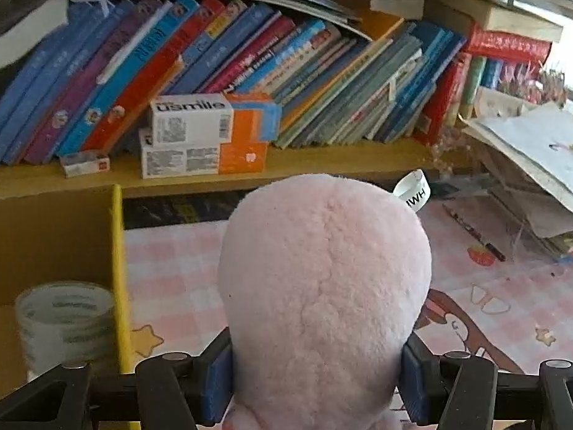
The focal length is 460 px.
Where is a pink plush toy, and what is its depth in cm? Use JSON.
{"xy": [326, 261], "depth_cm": 12.1}
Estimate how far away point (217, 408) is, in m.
0.101
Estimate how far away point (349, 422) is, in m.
0.112
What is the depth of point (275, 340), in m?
0.114
